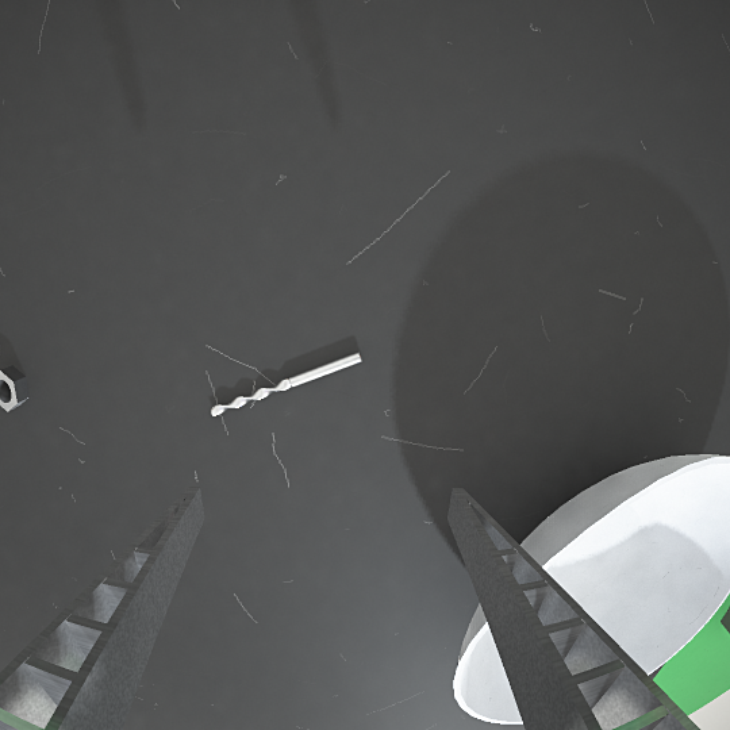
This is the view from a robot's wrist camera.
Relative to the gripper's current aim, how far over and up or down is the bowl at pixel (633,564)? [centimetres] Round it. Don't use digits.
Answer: Nineteen centimetres right, ten centimetres down
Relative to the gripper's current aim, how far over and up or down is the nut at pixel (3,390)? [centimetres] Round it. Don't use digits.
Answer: Seventeen centimetres left, one centimetre up
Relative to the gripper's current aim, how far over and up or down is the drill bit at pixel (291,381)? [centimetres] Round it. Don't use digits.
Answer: One centimetre left, two centimetres up
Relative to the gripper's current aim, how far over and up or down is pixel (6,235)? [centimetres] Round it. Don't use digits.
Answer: Sixteen centimetres left, nine centimetres up
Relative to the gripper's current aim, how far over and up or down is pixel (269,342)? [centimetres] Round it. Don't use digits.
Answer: Two centimetres left, three centimetres up
